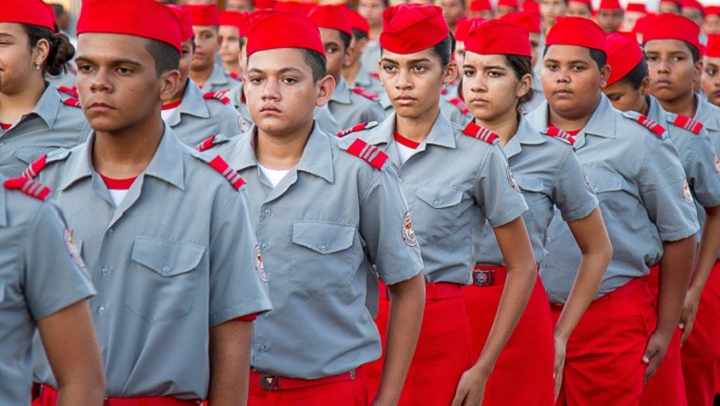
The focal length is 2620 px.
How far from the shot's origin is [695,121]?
39.1ft

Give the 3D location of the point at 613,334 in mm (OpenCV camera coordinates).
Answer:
(1030, 535, 10661)

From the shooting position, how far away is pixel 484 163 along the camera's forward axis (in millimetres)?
8906

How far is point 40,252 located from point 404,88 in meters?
4.04

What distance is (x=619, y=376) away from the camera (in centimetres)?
1068

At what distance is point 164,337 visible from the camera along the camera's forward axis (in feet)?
19.7

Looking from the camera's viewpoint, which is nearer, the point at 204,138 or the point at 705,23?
the point at 204,138

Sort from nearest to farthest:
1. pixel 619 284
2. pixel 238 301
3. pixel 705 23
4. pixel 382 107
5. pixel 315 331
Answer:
pixel 238 301 < pixel 315 331 < pixel 619 284 < pixel 382 107 < pixel 705 23

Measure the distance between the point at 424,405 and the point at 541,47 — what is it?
13.7 meters

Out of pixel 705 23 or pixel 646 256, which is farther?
pixel 705 23

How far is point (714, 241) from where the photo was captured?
11.7 meters

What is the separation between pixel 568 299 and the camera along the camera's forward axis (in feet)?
32.9

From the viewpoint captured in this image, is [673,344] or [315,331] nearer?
[315,331]

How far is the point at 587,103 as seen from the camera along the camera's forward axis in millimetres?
11060

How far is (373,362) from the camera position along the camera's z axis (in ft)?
27.2

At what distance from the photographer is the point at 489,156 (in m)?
8.93

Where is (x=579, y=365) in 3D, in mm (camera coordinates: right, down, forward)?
(905, 670, 10785)

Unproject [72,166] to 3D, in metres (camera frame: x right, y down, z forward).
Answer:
(-0.70, -0.09, 6.36)

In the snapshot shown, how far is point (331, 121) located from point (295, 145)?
6466 mm

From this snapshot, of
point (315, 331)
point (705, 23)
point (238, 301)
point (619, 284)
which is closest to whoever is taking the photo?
point (238, 301)

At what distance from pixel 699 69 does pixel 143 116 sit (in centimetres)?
818

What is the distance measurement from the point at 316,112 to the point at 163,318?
27.4ft

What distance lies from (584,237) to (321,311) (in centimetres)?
275
